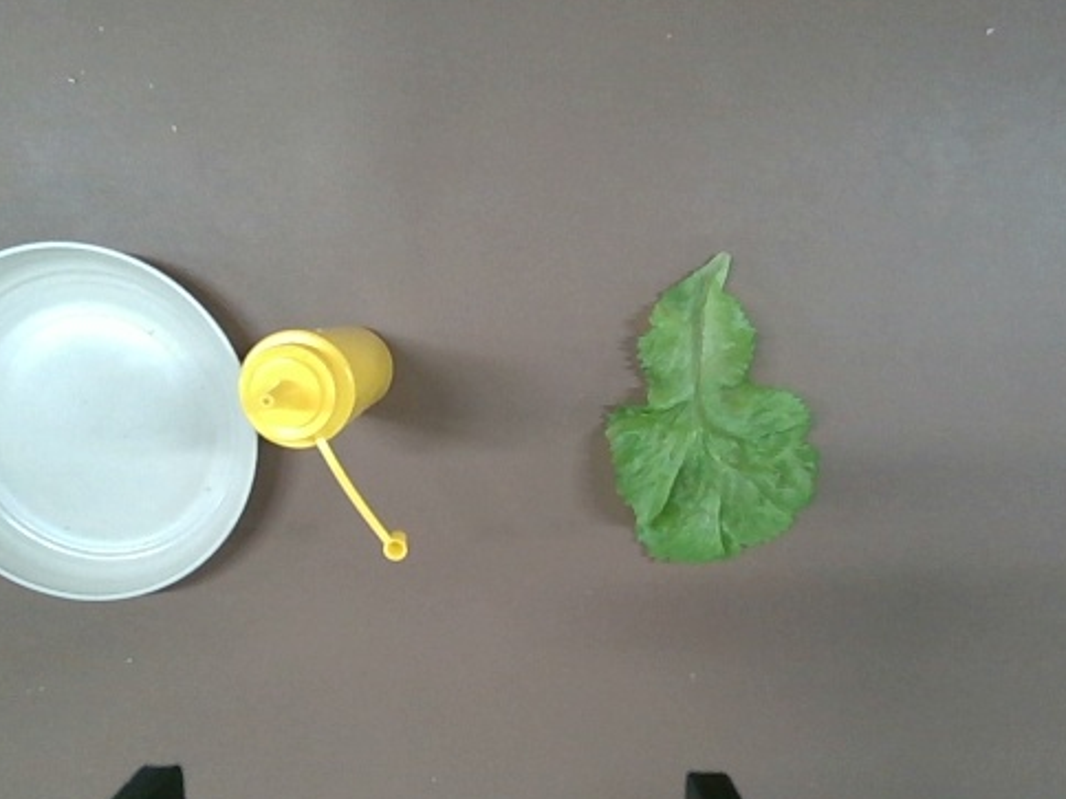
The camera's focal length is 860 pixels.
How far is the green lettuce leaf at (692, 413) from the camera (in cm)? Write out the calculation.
Actual size ≈ 13.8 cm
Edges: (649, 330), (758, 542)
Apparent size = √((758 − 649)² + (542 − 330)²) = 238 px
Distance = focal length × actual size ÷ apparent size = 860 × 13.8 ÷ 238 = 49.9 cm
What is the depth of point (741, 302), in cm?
46.7
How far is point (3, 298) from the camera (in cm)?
46.0
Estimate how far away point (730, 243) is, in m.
0.461
